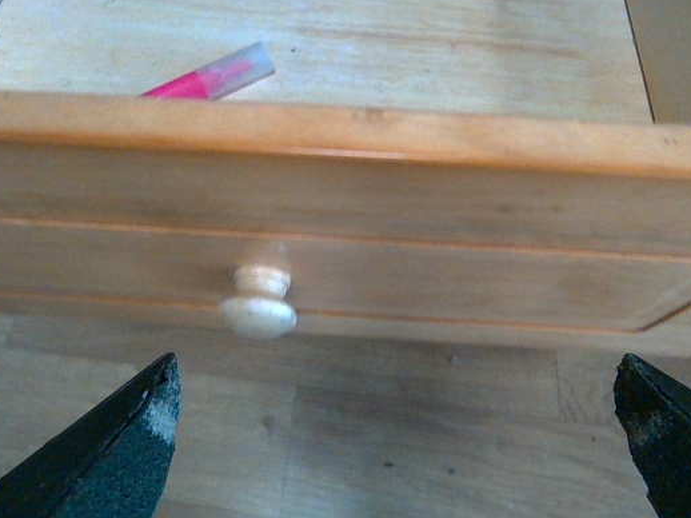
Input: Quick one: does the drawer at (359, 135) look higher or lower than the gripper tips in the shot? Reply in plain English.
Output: In the shot, the drawer at (359, 135) appears higher than the gripper tips.
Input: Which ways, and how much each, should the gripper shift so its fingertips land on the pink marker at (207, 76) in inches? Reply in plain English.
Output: Should be 2.9 inches to the left, 0.6 inches up and 7.0 inches forward.
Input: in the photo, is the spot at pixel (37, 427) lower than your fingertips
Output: Yes.
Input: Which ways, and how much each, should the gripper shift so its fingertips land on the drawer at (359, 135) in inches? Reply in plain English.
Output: Should be 0.2 inches to the left, 1.4 inches up and 1.2 inches forward.
